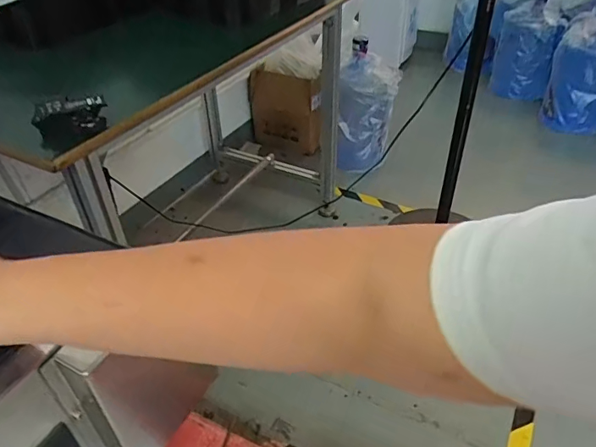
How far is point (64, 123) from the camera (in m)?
0.62
